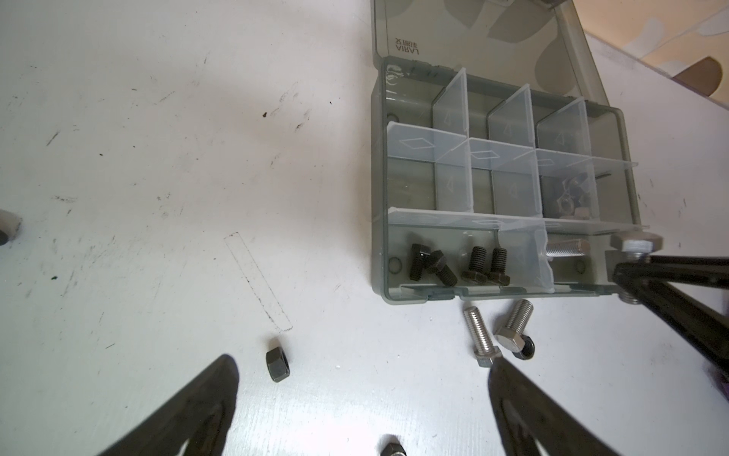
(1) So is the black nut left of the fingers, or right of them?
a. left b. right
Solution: a. left
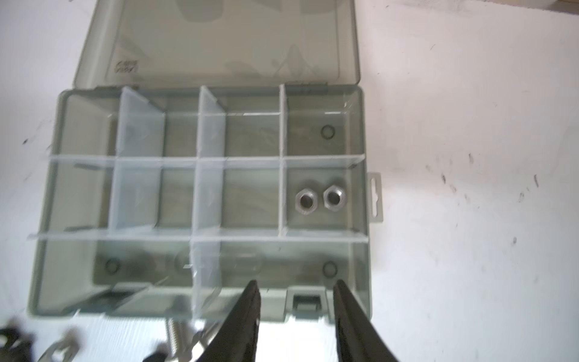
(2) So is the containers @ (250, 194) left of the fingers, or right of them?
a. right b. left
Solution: b. left
